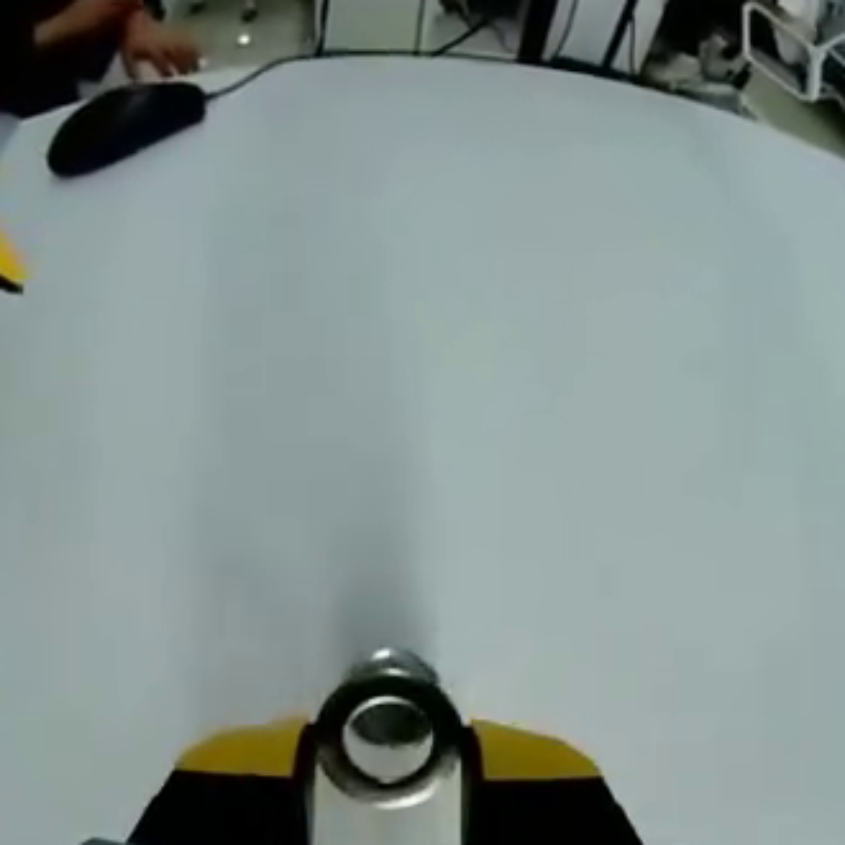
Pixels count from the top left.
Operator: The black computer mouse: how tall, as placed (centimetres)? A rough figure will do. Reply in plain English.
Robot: The black computer mouse stands 3 cm high.
